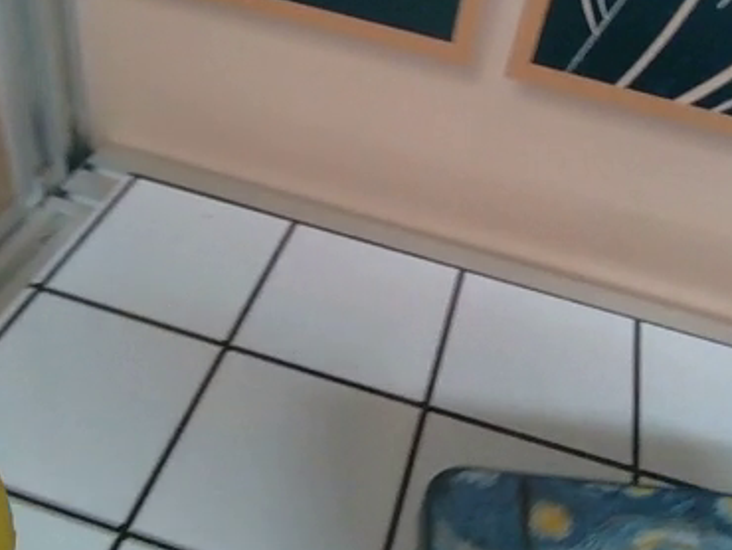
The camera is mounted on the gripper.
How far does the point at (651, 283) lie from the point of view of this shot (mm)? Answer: ~452 mm.
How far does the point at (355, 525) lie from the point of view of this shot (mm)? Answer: ~325 mm.
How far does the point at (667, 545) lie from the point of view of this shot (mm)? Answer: ~251 mm.
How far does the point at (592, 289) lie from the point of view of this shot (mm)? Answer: ~443 mm.
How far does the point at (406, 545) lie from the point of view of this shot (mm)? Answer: ~322 mm.
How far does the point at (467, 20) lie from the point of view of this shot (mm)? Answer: ~386 mm.
